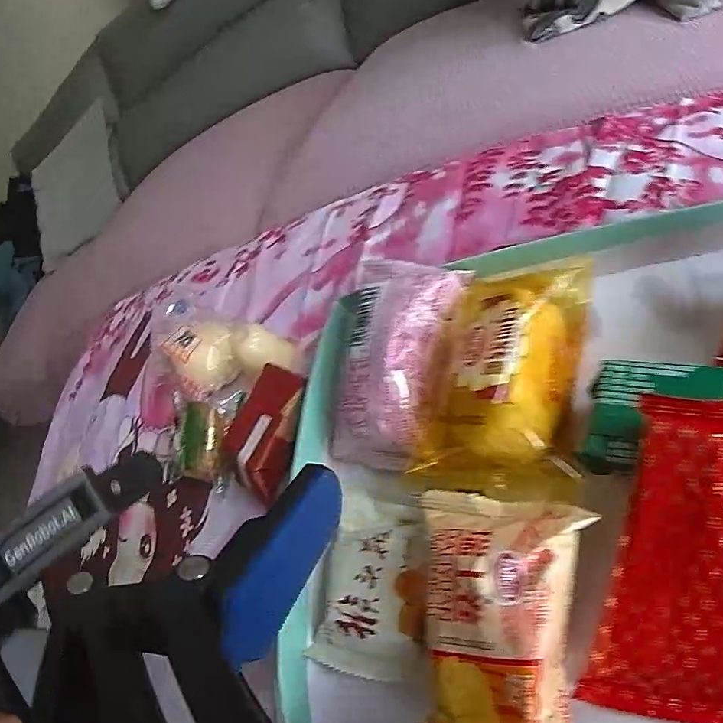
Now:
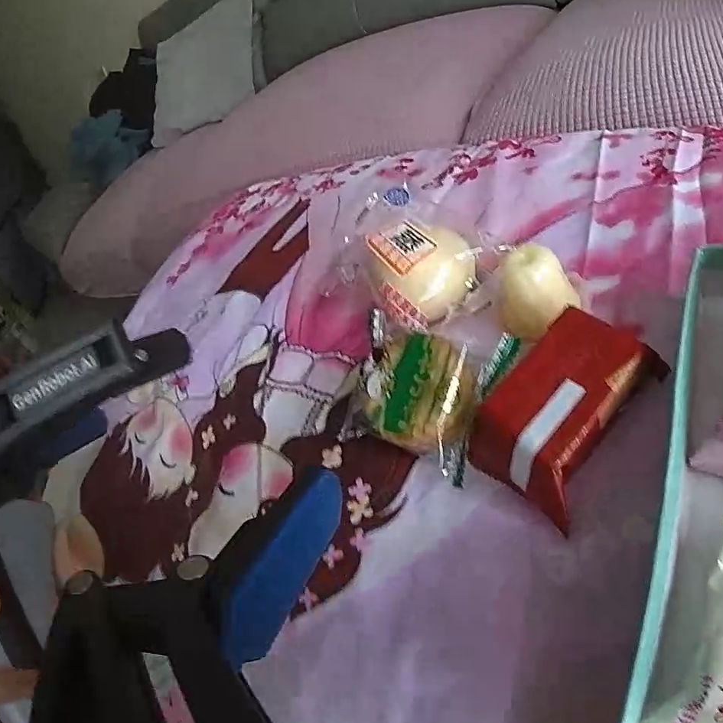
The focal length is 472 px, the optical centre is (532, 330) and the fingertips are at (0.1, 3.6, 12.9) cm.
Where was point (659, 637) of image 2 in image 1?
[323, 579]
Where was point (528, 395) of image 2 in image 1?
[243, 430]
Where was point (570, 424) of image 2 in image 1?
[262, 443]
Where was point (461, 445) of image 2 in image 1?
[228, 469]
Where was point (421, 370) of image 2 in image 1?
[195, 426]
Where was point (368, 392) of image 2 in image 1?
[175, 448]
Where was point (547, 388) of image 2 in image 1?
[251, 423]
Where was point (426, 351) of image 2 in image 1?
[196, 413]
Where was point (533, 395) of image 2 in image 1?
[245, 429]
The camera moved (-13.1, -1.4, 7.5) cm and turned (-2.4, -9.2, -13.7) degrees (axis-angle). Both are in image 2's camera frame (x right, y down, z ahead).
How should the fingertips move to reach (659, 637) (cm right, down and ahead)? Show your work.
Match in image 1: (323, 579)
Lens distortion: too large to triangulate
Depth by eye ≈ 12.5 cm
Right of the camera ≈ 4.1 cm
Down from the camera ≈ 9.9 cm
From the fingertips = (right, down, depth) − fingertips = (4.1, 9.9, 12.5) − (0.1, 3.6, 12.9) = (4.0, 6.3, -0.4) cm
Between the fingers? no
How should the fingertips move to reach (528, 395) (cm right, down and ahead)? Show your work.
Match in image 1: (243, 430)
Lens distortion: too large to triangulate
Depth by eye ≈ 17.6 cm
Right of the camera = (x − centre x) × depth ÷ focal length = (528 − 532) × 17.6 ÷ 472 = -0.1 cm
Down from the camera = (y − centre y) × depth ÷ focal length = (395 − 330) × 17.6 ÷ 472 = 2.4 cm
From the fingertips = (right, down, depth) − fingertips = (-0.1, 2.4, 17.6) − (0.1, 3.6, 12.9) = (-0.2, -1.2, 4.7) cm
Between the fingers? no
